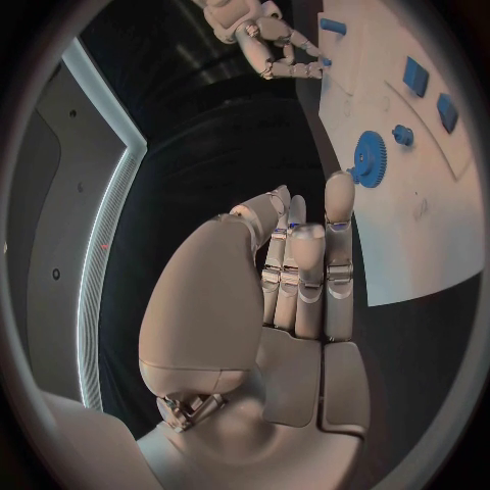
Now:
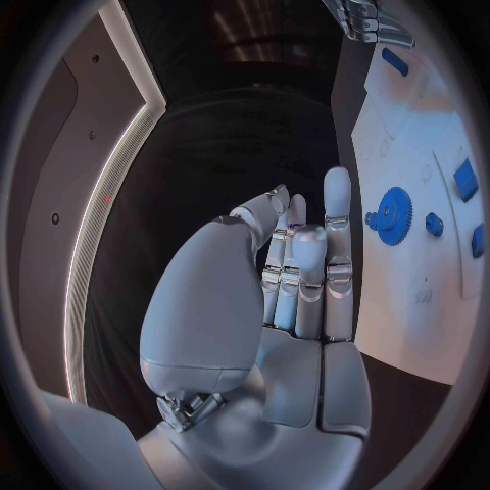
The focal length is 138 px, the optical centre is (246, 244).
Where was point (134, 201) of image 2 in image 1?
[131, 242]
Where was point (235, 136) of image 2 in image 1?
[216, 154]
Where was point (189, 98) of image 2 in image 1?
[167, 132]
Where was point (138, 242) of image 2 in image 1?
[140, 279]
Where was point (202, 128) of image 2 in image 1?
[184, 155]
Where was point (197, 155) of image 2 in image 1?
[184, 182]
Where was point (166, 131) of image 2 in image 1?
[151, 168]
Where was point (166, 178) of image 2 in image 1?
[158, 211]
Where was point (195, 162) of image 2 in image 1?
[183, 189]
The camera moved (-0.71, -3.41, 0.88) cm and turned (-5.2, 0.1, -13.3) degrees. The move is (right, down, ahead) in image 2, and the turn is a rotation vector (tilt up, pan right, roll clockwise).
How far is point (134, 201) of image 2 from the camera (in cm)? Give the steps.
Same point in image 1: (131, 242)
Lens distortion: too large to triangulate
Depth by eye ≈ 80.1 cm
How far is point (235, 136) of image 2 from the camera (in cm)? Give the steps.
Same point in image 1: (216, 154)
Lens distortion: too large to triangulate
Depth by eye ≈ 75.2 cm
